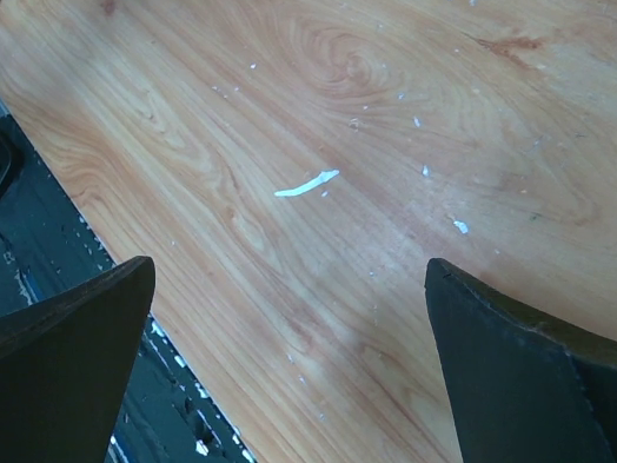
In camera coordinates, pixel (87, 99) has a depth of 0.30 metres.
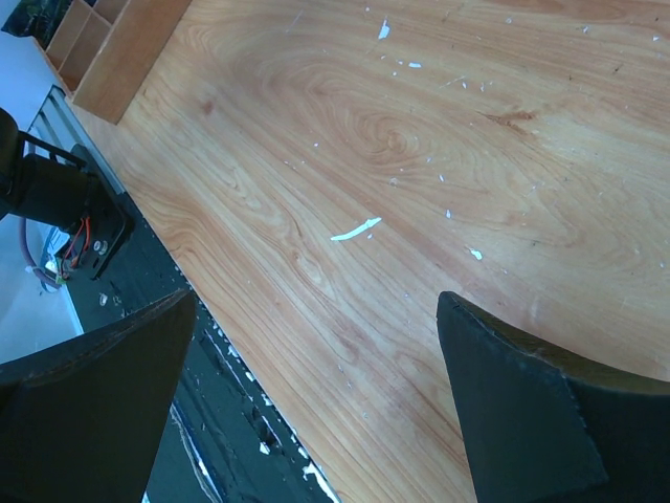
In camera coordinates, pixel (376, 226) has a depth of 0.23 metres.
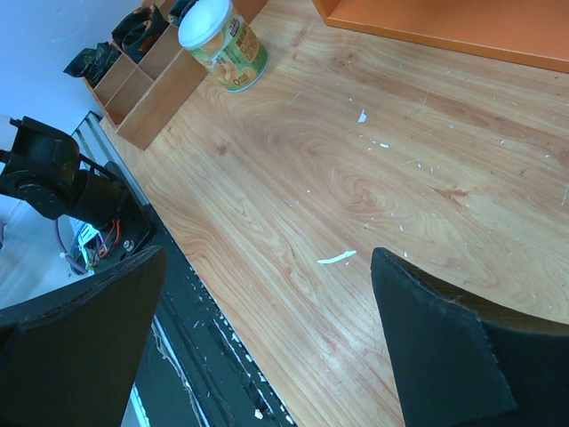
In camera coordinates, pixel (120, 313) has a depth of 0.11 metres.
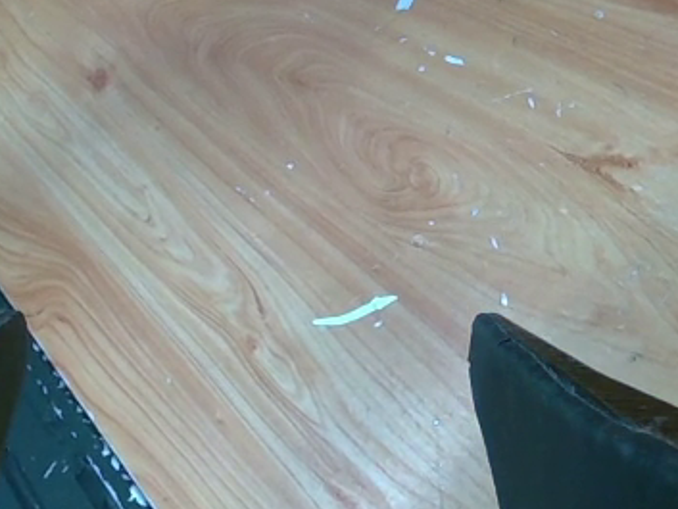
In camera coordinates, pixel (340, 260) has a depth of 0.29 metres.
